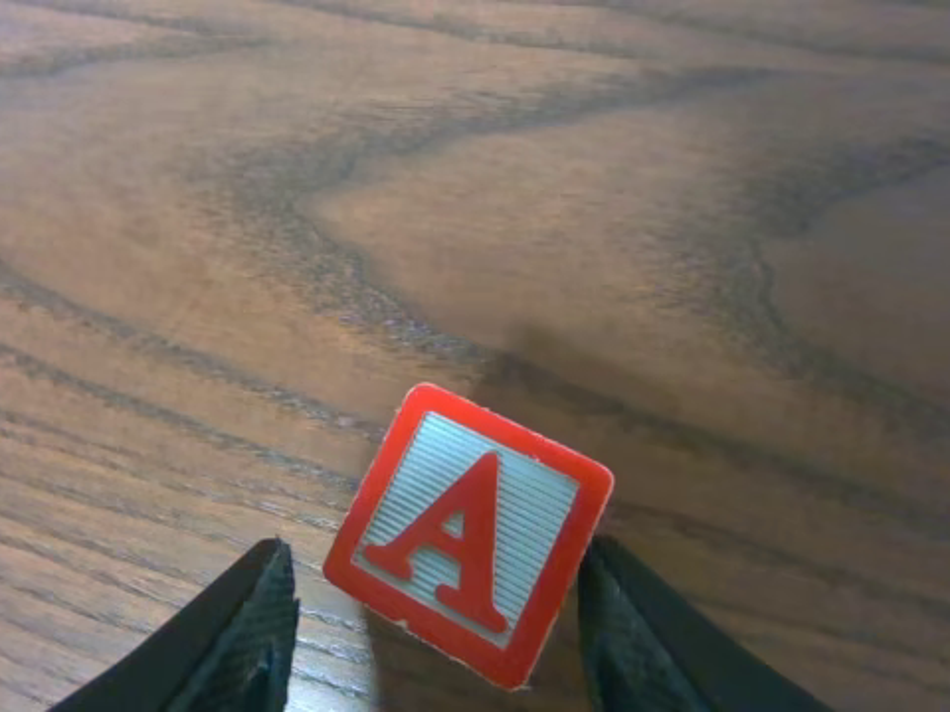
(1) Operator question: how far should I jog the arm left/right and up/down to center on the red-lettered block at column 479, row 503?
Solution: 0.7 centimeters to the right, then 2.2 centimeters up
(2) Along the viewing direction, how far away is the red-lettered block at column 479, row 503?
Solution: Around 7.8 centimeters
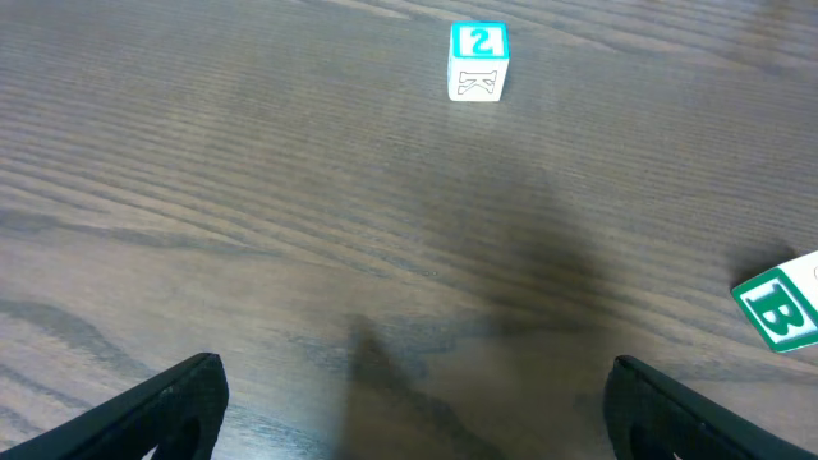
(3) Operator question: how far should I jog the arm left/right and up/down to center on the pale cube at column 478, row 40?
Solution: 3.5 centimeters to the right, then 6.6 centimeters up
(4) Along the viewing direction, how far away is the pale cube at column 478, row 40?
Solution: Around 21.8 centimeters
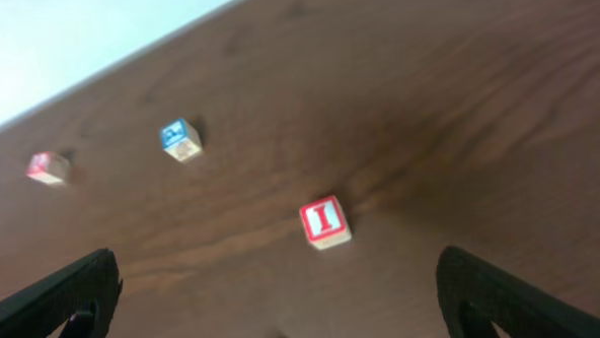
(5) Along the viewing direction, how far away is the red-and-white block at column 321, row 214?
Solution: Around 25.4 centimeters
